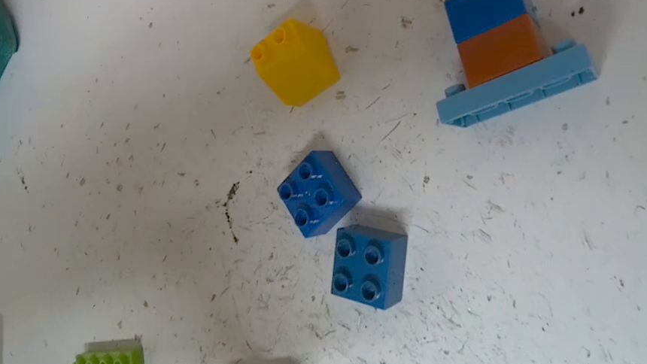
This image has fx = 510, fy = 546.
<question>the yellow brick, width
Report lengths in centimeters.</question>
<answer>4 cm.</answer>
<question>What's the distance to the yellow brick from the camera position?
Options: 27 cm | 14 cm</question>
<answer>27 cm</answer>
